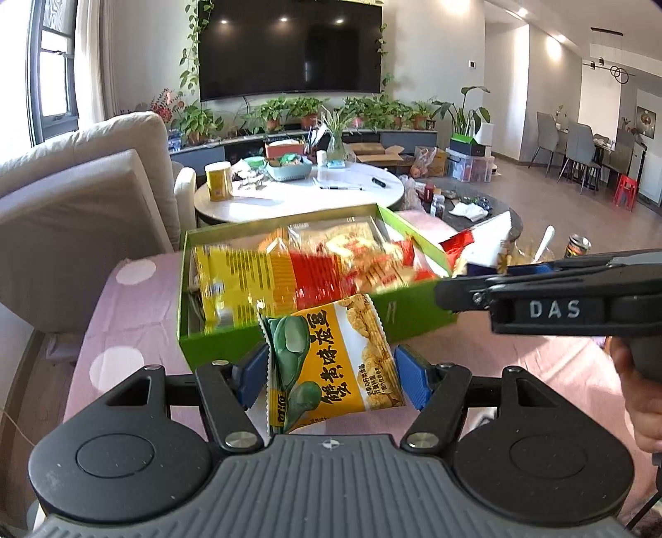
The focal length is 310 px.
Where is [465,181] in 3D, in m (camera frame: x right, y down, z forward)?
(1.265, -0.901, 2.614)

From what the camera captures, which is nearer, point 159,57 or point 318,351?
point 318,351

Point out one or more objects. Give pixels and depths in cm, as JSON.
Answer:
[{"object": "green box", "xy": [241, 339], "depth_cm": 23.4}, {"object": "pink spotted cloth", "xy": [123, 314], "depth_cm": 33.7}]

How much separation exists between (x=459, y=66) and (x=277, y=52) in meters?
2.003

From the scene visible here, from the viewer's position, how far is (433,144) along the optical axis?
8.985ft

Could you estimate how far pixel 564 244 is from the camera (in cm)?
181.2

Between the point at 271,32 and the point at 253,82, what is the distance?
46.6cm

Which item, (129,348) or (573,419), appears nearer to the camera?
(573,419)

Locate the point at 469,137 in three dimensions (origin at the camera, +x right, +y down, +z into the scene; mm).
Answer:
(1273, -1280, 2423)

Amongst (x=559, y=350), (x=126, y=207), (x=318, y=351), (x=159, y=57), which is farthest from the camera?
(x=159, y=57)

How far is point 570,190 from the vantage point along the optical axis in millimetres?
2988

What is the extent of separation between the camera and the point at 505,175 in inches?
122.80

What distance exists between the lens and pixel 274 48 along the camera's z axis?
198.4cm

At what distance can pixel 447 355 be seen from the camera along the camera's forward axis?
0.288 meters

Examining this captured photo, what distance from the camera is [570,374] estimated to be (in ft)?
0.805

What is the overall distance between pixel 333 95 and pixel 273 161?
172.8 cm

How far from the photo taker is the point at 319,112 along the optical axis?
236.1 centimetres

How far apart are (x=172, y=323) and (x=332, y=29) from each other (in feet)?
9.117
